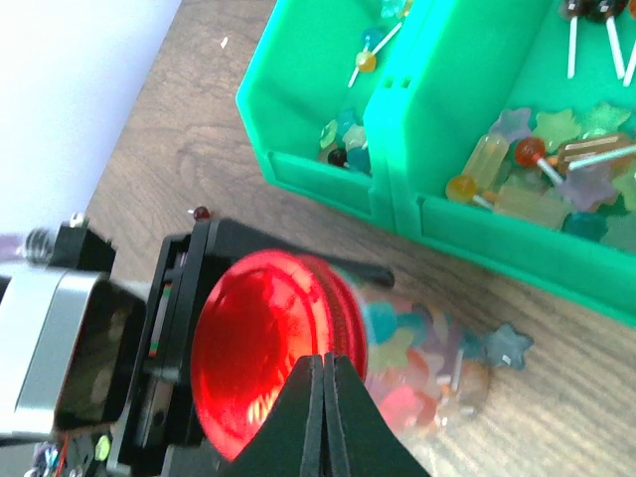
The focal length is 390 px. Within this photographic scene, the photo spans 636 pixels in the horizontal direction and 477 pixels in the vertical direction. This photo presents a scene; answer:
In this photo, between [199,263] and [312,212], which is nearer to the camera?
[199,263]

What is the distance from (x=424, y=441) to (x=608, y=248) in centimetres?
12.8

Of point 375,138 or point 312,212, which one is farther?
point 312,212

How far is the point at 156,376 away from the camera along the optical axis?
15.5 centimetres

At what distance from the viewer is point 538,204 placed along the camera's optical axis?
6.81 inches

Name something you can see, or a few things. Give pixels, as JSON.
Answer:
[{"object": "clear jar", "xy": [422, 359]}]

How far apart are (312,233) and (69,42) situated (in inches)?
20.86

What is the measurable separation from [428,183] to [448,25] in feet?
0.218

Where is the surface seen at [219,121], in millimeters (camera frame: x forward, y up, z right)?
(410, 124, -103)

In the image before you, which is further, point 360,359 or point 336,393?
point 360,359

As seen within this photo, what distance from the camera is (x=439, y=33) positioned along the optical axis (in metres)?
0.156

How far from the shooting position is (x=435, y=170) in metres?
0.184

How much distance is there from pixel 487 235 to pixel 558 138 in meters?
0.069

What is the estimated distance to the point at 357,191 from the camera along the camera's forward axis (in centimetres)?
21.0

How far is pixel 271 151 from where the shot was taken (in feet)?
0.861

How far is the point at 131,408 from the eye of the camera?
0.153 m

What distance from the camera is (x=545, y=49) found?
7.93 inches

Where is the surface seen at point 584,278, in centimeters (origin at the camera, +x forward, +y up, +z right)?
(13.7, -1.4, 9.6)
